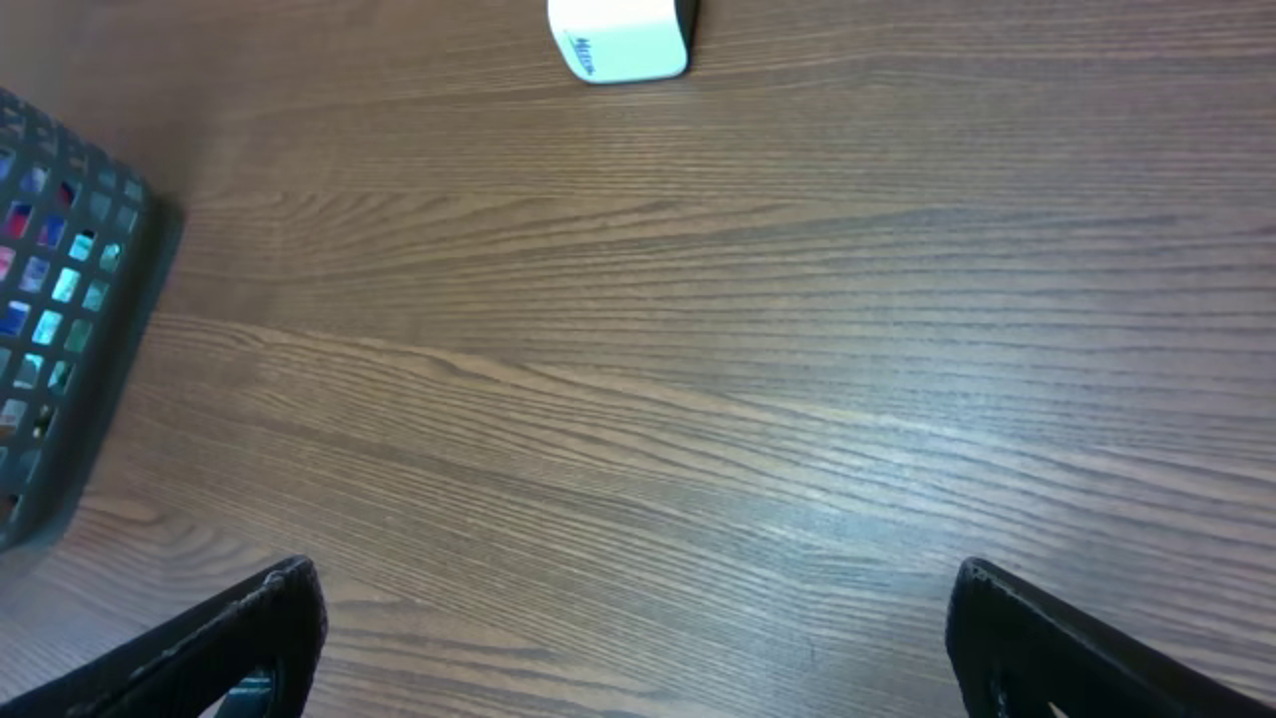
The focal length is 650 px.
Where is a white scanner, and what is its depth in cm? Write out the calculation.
Location: (623, 38)
Opposite edges: (557, 41), (690, 41)
Size in the image = 690 − 557 = 133 px
Physical size ≈ 9.0 cm
Distance from the camera = focal length × physical size / size in the image = 650 × 9.0 / 133 = 44.0 cm
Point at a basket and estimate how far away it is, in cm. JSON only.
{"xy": [90, 226], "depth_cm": 53.3}
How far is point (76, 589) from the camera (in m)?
0.528
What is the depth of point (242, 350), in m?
0.533
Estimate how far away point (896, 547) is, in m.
0.318
